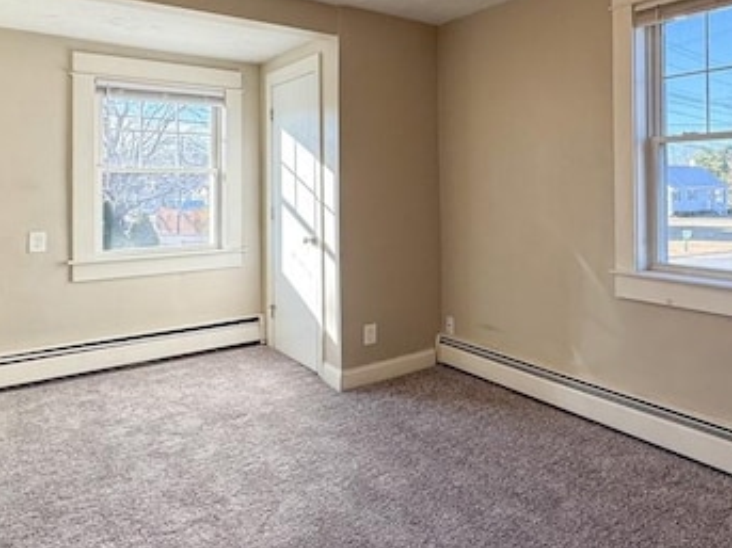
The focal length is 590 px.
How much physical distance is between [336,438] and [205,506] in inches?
28.2

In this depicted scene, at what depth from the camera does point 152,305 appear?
481cm

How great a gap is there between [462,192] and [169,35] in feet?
7.23

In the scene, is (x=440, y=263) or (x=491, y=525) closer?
(x=491, y=525)

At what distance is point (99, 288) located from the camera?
182 inches

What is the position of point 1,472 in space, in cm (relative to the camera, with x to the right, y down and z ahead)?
(-156, 84, 320)

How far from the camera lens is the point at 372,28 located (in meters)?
3.79

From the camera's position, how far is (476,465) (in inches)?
110

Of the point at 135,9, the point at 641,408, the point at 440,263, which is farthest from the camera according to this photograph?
the point at 440,263

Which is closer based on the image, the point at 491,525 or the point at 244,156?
the point at 491,525

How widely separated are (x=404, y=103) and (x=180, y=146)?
183cm

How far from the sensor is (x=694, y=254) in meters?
2.60

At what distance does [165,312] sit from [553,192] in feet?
10.0

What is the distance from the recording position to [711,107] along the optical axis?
2.40 meters

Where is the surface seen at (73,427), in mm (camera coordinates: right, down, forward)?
(-1475, 763, 3679)

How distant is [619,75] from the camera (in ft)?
8.88

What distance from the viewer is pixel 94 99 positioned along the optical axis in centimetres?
442

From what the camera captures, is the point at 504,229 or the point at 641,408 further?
the point at 504,229

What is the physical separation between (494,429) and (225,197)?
113 inches

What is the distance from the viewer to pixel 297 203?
443cm

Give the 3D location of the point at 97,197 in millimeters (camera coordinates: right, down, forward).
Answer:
(-1793, -577, 4530)

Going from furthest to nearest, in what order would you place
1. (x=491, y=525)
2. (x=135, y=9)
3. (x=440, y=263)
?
(x=440, y=263)
(x=135, y=9)
(x=491, y=525)

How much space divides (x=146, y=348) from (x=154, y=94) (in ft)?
6.06
